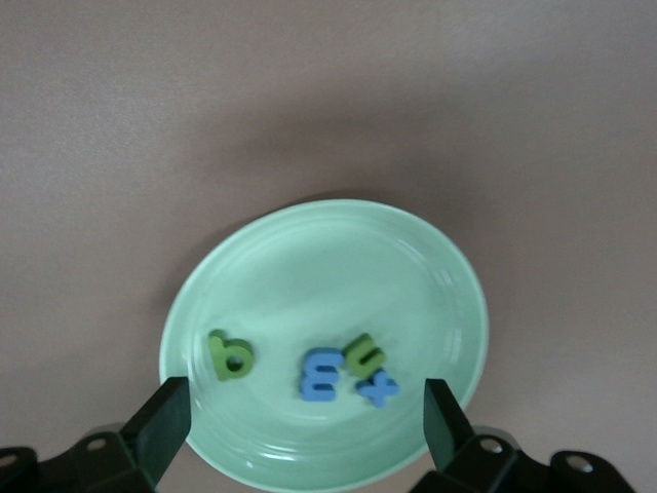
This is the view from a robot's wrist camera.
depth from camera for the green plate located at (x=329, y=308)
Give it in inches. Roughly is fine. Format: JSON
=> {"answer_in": 10}
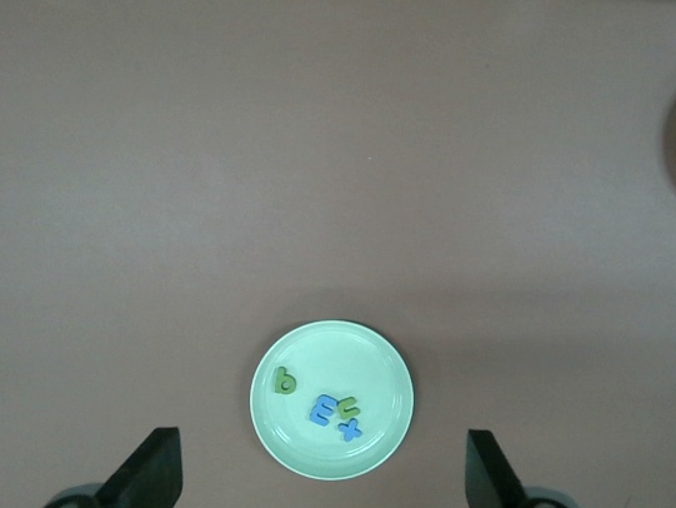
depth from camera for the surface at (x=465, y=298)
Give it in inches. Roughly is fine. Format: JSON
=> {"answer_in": 24}
